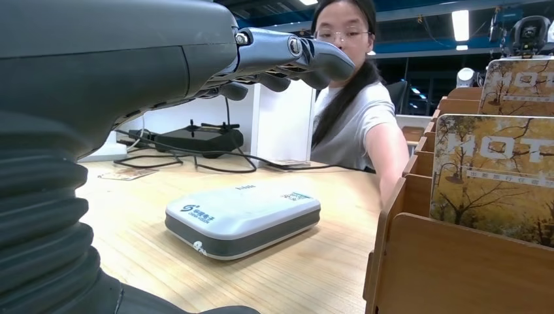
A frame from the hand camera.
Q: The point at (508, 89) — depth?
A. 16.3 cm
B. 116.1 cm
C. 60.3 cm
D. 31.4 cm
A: A
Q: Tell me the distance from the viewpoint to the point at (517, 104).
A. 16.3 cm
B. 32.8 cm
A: A
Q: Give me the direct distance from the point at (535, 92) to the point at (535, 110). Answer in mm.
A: 11 mm
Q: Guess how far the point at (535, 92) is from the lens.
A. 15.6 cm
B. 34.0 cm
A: A
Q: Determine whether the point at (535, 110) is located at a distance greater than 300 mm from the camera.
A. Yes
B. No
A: B
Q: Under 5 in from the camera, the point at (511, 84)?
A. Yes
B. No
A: B
